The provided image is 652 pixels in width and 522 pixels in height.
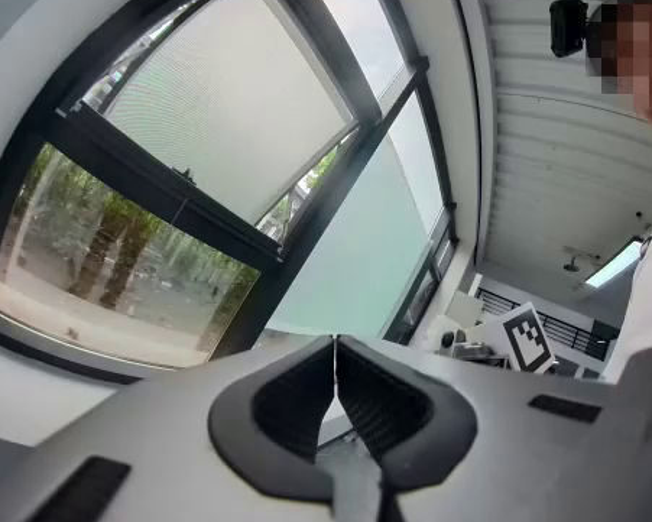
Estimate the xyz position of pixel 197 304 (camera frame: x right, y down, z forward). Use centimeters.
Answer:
(-58.1, 20.8, 91.6)

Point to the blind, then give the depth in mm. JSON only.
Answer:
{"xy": [227, 104], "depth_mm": 666}

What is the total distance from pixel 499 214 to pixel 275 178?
2.75 metres

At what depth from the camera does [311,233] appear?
2.857 ft

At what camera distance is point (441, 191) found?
2125mm

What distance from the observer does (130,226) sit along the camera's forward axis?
0.62 metres

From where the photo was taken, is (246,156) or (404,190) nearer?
(246,156)

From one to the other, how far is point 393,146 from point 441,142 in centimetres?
77.9

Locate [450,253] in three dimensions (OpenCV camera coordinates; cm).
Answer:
(182.2, -7.2, 293.5)

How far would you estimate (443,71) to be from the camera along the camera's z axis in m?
0.99

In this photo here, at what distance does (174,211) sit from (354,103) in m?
0.85

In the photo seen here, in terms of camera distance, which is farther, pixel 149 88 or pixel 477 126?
pixel 477 126

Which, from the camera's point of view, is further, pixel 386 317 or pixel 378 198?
pixel 386 317

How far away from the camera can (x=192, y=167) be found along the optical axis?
75.4cm

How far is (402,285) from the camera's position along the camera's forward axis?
219.6 cm

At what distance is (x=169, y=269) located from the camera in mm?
784

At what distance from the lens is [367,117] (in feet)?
2.87

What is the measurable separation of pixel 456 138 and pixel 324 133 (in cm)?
127.1
